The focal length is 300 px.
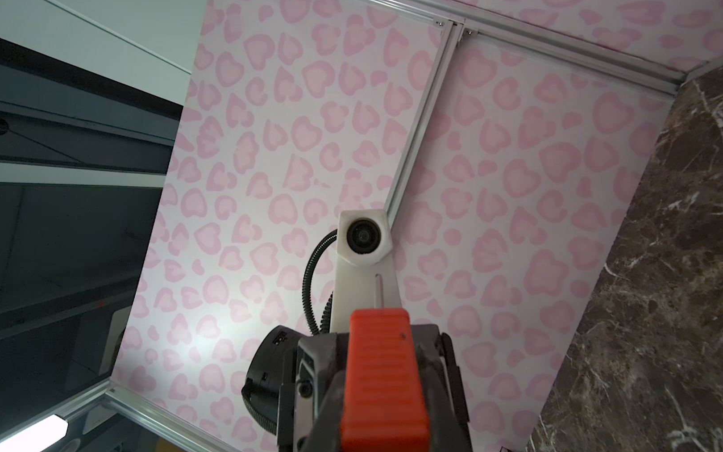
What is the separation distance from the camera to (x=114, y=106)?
2.122 m

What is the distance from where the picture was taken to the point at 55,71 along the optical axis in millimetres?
1748

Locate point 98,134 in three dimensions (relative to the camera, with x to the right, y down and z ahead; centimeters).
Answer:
(-175.2, -58.0, 212.9)

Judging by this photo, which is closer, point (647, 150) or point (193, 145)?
point (647, 150)

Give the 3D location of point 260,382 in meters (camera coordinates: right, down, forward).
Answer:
(-0.077, 0.114, 0.242)

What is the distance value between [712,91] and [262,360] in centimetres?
65.0

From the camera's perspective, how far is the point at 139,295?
802 millimetres

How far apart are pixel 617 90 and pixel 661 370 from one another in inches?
18.06

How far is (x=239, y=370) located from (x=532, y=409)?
0.660 meters

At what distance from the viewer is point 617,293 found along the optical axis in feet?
1.442

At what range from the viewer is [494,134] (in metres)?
0.581

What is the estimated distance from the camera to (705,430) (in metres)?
0.267

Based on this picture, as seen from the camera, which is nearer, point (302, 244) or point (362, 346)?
point (362, 346)

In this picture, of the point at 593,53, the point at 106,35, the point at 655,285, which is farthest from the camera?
the point at 106,35

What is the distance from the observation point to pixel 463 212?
1.996 feet

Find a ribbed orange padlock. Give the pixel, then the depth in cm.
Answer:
[384, 389], 7.5 cm

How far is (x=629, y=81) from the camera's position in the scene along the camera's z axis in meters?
0.501

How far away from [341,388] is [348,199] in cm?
58.5
